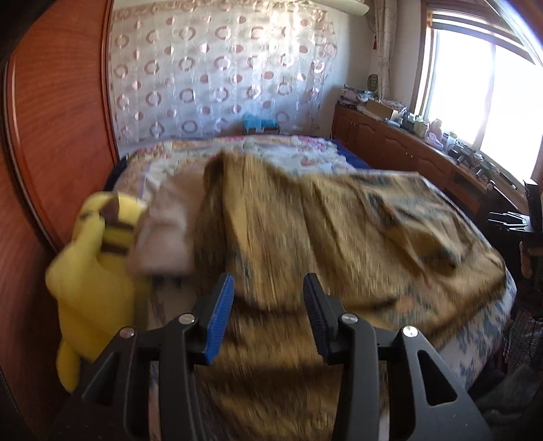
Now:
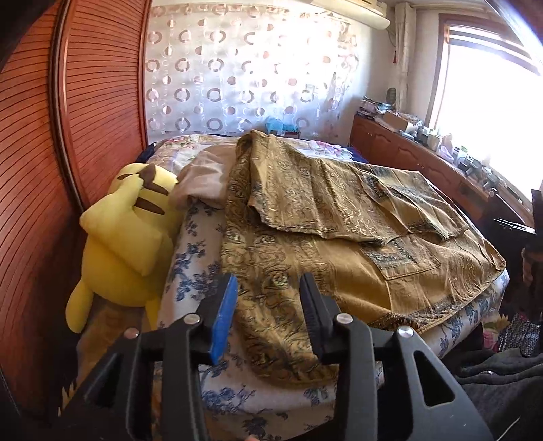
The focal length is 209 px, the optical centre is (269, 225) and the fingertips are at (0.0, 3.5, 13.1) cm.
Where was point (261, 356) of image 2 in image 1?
out of view
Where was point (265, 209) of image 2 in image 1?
[249, 284]
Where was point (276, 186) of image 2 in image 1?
[260, 236]
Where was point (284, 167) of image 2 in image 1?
[269, 200]
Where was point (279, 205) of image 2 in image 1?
[267, 268]
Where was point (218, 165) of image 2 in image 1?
[181, 209]
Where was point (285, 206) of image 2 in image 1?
[275, 267]
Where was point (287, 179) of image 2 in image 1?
[274, 221]
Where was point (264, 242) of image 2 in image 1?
[252, 327]
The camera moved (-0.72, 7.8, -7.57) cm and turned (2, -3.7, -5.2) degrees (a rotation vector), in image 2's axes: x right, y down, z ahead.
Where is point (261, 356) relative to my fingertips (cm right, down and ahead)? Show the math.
Same point in image 1: out of view, so can't triangulate
Estimated depth ≈ 13.7 cm
Right of the camera ≈ -0.6 cm
Down from the camera ≈ 10.0 cm
From the fingertips = (right, down, depth) − fingertips = (-0.6, 10.0, 13.7) − (0.0, 3.5, 13.1) = (-0.6, 6.5, 0.6) cm
Would closing now pinch that exact spot? no
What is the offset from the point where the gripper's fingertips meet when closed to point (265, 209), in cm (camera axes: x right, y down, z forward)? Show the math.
Same point in image 1: (249, 284)
Lens distortion: small
Corrected for the turn = (249, 284) rotated by (-2, 3.7, 5.2) degrees = (257, 290)
Disparity in y = 290 − 209 = 81 px
Pixels from centre = 290 − 225 = 65 px
Depth = (focal length × move down − pixels from centre × move ahead) ÷ disparity = (209 × 7.8 − 65 × (-7.57)) ÷ 81 = (1630.2 − (-492.05)) ÷ 81 = 2122.25 ÷ 81 = 26.2 cm
Right of the camera = (x − centre x) × depth ÷ focal length = (265 − 269) × 26.2 ÷ 209 = -0.5 cm
Down from the camera = (y − centre y) × depth ÷ focal length = (209 − 225) × 26.2 ÷ 209 = -2.0 cm
From the fingertips = (right, down, depth) − fingertips = (-0.5, -2.0, 26.2) − (0.0, 3.5, 13.1) = (-0.5, -5.5, 13.1) cm
Would closing now pinch that exact spot? no
